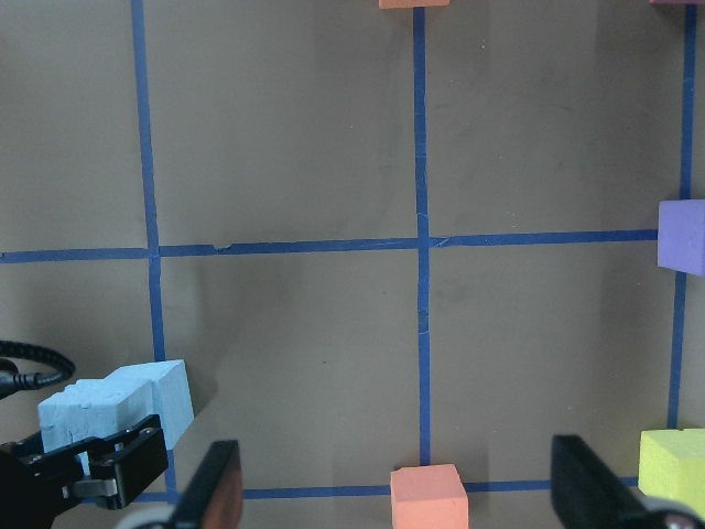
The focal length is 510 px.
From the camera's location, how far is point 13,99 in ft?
1.467

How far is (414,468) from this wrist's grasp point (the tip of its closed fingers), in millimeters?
357

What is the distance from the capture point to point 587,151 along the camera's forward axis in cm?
45.4

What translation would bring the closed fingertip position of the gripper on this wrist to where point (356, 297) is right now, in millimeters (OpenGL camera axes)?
(-10, 28, -310)

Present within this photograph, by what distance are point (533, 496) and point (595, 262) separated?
233 mm

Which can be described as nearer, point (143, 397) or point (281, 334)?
point (143, 397)

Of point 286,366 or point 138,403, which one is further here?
point 286,366

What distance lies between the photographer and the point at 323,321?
473 millimetres

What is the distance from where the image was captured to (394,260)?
46.6cm

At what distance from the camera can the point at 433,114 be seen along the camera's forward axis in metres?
0.450

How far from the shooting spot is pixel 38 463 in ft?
0.967

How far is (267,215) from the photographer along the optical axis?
46.1 centimetres

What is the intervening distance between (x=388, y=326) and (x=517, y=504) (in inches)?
8.55

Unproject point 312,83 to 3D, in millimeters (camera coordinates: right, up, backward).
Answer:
(-37, 158, -446)

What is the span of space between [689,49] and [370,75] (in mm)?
278

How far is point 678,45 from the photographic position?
44.2cm

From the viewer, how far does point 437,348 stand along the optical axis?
477 mm

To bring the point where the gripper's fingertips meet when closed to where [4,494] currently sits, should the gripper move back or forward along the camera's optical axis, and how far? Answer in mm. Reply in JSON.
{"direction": "forward", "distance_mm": 99}

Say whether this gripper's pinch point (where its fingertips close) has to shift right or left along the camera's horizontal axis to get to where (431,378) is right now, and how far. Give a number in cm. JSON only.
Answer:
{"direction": "right", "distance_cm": 6.0}

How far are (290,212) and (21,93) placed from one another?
0.256 meters

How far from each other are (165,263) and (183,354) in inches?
3.38

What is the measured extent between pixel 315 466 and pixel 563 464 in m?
0.393

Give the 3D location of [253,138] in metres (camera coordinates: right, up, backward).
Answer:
(-0.089, 0.111, -0.452)

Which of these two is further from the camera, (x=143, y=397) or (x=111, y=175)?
(x=111, y=175)

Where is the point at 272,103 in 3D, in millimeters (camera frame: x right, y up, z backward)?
(-72, 141, -448)
